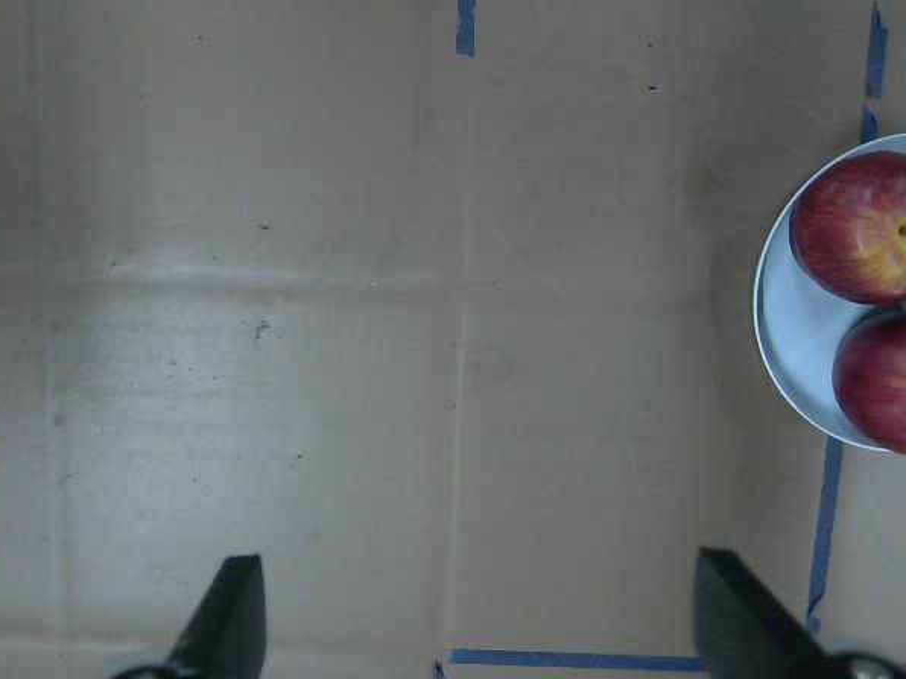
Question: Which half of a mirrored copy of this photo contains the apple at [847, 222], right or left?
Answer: left

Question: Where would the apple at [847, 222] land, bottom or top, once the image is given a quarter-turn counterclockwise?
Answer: top

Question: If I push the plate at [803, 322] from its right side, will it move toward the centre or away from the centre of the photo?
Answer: toward the centre

